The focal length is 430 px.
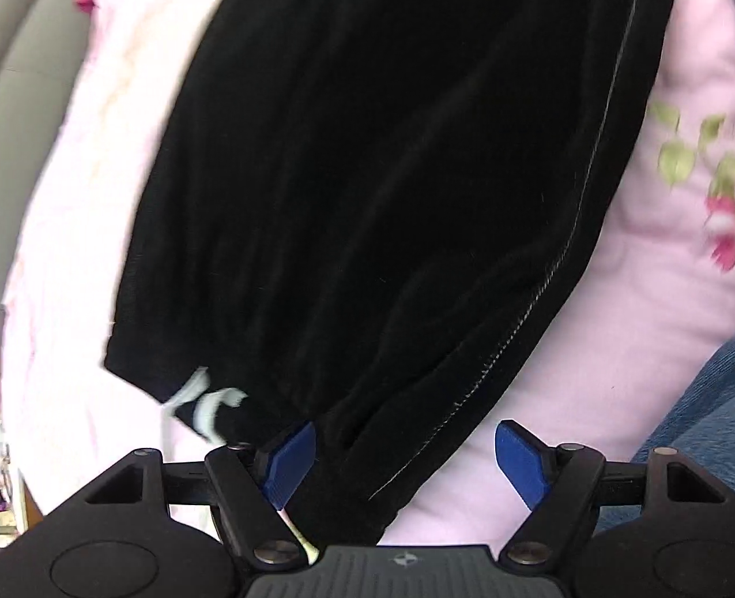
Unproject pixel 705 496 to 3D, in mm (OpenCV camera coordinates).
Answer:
(70, 41, 63)

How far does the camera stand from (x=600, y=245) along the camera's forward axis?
0.19m

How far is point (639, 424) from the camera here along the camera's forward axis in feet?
0.56

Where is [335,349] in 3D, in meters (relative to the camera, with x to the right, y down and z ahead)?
(-0.019, 0.029, 0.251)

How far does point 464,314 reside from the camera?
0.662 ft

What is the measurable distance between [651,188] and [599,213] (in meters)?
0.04

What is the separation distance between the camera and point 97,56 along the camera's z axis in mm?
706

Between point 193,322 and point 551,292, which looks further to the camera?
point 193,322

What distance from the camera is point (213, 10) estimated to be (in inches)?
18.25

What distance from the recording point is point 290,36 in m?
0.36

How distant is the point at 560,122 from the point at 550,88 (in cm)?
2.6

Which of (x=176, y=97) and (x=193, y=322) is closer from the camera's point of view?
(x=193, y=322)

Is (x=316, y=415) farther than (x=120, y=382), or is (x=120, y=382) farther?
(x=120, y=382)

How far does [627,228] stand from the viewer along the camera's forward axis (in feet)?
0.61

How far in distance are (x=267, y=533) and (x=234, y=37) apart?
0.51 metres

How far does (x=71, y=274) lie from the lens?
1.819 ft

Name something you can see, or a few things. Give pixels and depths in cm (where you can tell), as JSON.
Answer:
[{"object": "pink quilt", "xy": [622, 309], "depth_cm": 18.2}, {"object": "white drawstring", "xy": [204, 407]}]

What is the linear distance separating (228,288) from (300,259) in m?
0.07
